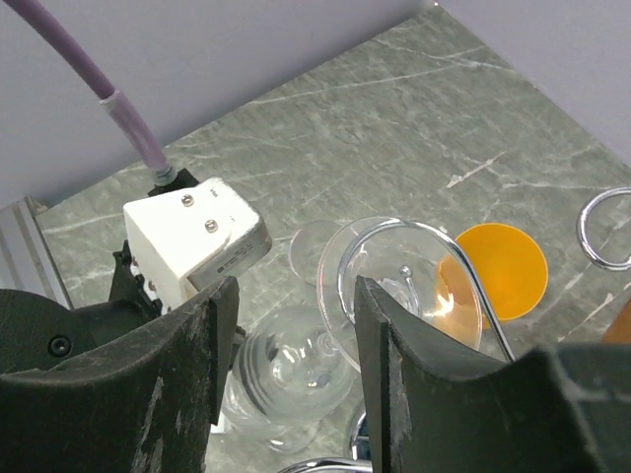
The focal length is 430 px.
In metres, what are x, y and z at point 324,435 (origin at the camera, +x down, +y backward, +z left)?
(0.210, -0.451, -0.010)

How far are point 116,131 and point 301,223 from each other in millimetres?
276

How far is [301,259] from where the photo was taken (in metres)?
0.53

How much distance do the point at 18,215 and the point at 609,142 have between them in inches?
31.81

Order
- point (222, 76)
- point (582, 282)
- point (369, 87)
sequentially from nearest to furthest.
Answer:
point (582, 282), point (222, 76), point (369, 87)

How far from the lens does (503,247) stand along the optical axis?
381 millimetres

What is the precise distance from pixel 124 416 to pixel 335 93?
0.63 metres

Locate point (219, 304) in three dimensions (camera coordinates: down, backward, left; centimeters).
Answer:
(1.9, -11.8, 2.7)

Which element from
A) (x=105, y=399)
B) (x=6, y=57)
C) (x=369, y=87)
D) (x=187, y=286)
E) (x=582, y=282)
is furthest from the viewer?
(x=369, y=87)

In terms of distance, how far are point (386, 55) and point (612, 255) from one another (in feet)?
1.39

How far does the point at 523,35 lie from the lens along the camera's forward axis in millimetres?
617

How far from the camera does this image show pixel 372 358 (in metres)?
0.10

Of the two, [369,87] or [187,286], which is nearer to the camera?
[187,286]

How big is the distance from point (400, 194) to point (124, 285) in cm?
40.5

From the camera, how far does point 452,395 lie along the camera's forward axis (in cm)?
4.5

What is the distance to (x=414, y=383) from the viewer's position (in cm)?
6.5

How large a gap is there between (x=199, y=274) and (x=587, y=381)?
0.523 feet

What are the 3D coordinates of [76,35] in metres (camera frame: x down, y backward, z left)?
(-0.211, -0.442, 0.252)

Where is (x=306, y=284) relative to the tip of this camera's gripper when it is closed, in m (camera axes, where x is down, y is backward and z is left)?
(0.040, -0.370, 0.004)

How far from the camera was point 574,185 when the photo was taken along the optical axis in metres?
0.57

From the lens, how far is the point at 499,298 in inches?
16.01

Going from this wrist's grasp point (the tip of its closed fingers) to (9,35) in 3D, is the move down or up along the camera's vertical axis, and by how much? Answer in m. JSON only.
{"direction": "up", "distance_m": 0.213}

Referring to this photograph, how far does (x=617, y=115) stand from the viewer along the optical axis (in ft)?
1.83

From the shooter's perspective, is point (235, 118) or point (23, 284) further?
point (235, 118)

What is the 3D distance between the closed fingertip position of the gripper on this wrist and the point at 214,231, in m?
0.05

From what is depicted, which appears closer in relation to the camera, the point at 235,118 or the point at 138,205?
the point at 138,205

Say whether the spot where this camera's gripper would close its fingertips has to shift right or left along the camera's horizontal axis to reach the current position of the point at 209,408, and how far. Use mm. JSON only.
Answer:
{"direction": "left", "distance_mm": 20}
